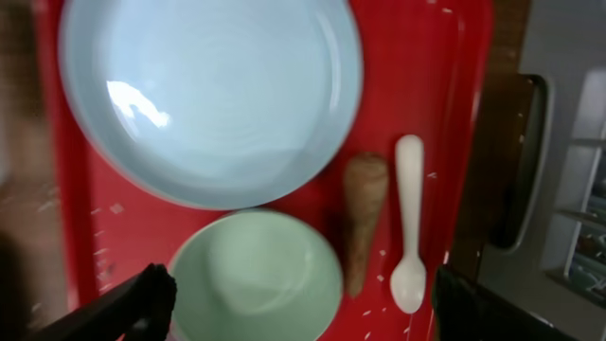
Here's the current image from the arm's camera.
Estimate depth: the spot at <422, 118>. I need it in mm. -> 247 mm
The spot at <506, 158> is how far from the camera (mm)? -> 271 mm
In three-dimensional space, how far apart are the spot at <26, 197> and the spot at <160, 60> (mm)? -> 137 mm
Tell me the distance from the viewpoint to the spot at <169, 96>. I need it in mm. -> 208 mm
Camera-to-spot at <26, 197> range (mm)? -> 215 mm
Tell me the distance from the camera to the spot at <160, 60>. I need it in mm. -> 202 mm
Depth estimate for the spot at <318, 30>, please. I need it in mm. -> 207 mm
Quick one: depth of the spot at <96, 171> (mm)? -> 216 mm
